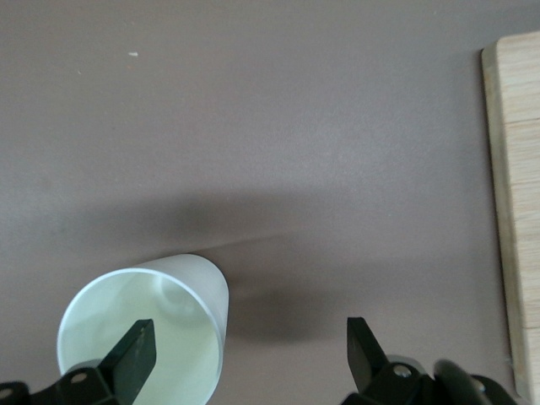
Query: Would turning the camera left reduce the error in centring the wooden cutting board at (510, 62)?
Result: no
Query: After turning this image 90 degrees to the left, is the white cup in the bottom or top half?
Result: bottom
